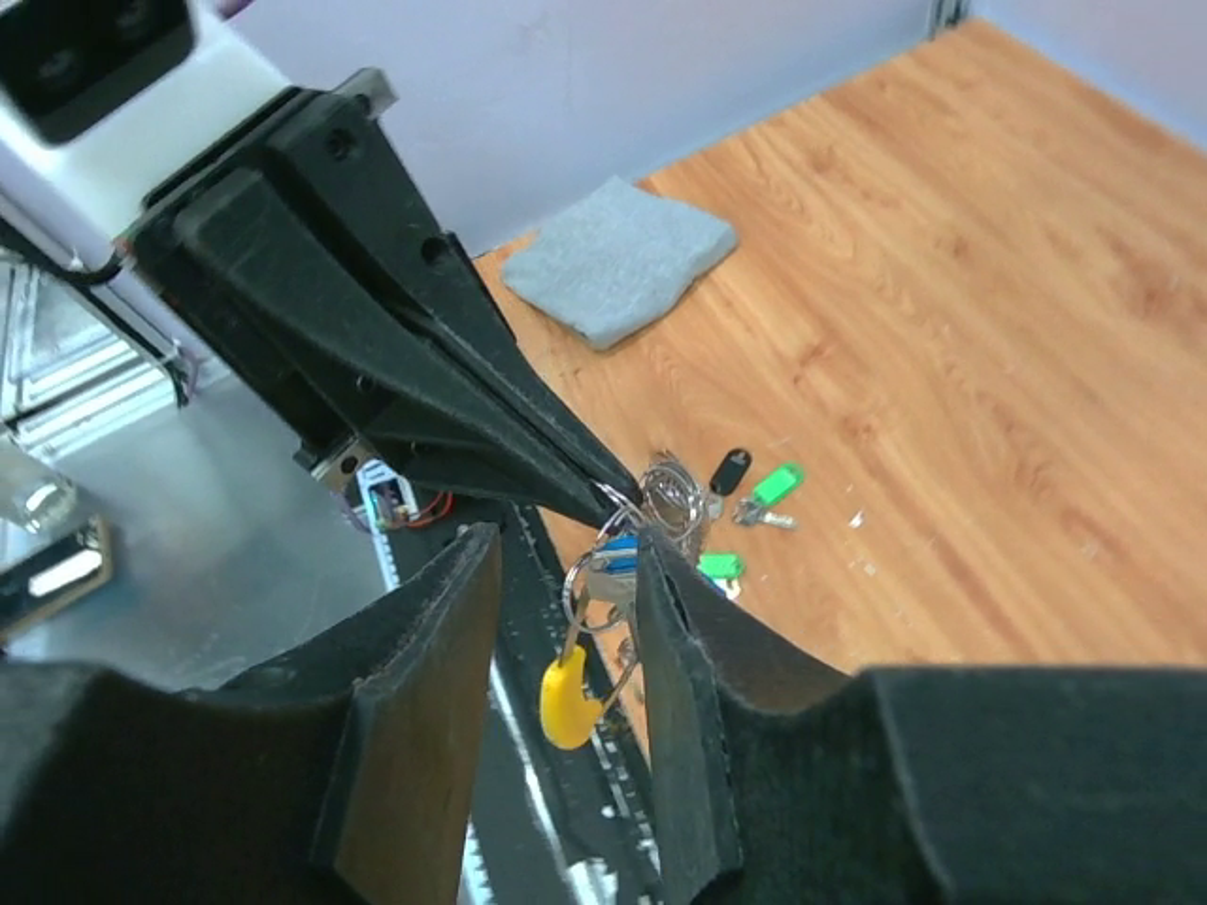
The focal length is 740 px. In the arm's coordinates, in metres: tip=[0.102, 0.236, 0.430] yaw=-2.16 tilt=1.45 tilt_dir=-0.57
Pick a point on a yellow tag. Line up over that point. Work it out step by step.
Yellow tag: pixel (572, 715)
Going straight down, the gripper lands at: (717, 808)
Offset right in the picture ≈ -0.019 m
Offset up in the picture ≈ -0.014 m, ignoring height (the point only appears above the landing spot because of the viewpoint)
Picture right, in the arm's axes = (cos(yaw), sin(yaw)) = (cos(-2.16), sin(-2.16)) = (-0.556, -0.831)
Picture up, in the arm's axes = (-sin(yaw), cos(yaw)) = (0.831, -0.556)
Move = offset right * picture right + offset up * picture up = -0.019 * (-0.556, -0.831) + (-0.014) * (0.831, -0.556) = (-0.001, 0.024) m
New position = tip + move = (0.102, 0.236) + (-0.001, 0.024) = (0.101, 0.260) m
Length of the move = sqrt((-0.001)^2 + 0.024^2) = 0.024 m
Lined up before the move (within 0.02 m)? 0.024 >= 0.02, so no
